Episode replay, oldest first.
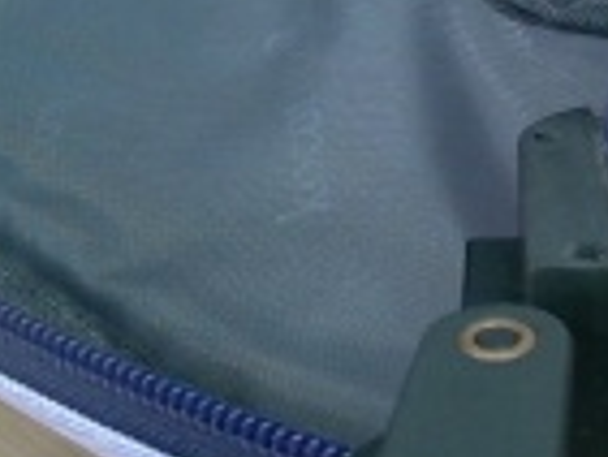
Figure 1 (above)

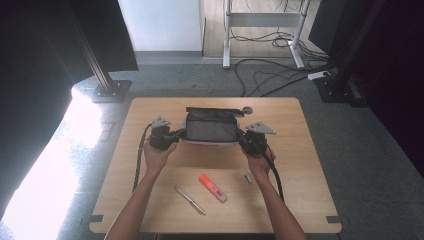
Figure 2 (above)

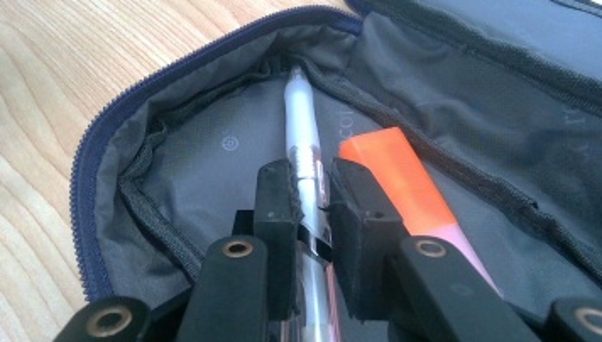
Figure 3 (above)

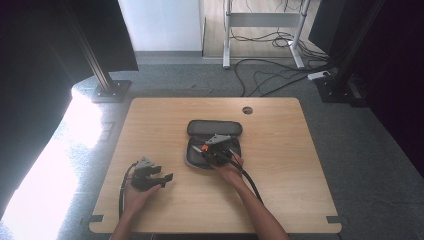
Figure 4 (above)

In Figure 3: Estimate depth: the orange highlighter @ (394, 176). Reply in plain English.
The orange highlighter @ (394, 176) sits 4.8 inches from the camera.
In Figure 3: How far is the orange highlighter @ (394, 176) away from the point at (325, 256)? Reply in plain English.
distance from the orange highlighter @ (394, 176) to the point at (325, 256) is roughly 1.7 inches
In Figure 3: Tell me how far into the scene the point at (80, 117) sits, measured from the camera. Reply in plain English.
From the lens, the point at (80, 117) is about 6.5 inches away.
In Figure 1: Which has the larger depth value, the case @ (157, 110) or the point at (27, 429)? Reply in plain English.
From the camera's viewpoint, the farther of the case @ (157, 110) and the point at (27, 429) is the point at (27, 429).
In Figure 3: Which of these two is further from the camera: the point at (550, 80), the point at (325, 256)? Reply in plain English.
Of the point at (550, 80) and the point at (325, 256), the more distant from the viewpoint is the point at (550, 80).
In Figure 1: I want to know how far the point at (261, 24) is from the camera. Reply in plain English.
The point at (261, 24) lies at roughly 7.4 inches from the camera.
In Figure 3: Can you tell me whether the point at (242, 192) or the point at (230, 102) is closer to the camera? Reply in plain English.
Between the point at (242, 192) and the point at (230, 102), the one closer to the camera is the point at (242, 192).
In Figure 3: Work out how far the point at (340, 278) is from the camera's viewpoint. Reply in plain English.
The point at (340, 278) appears at a camera distance of 3.3 inches.
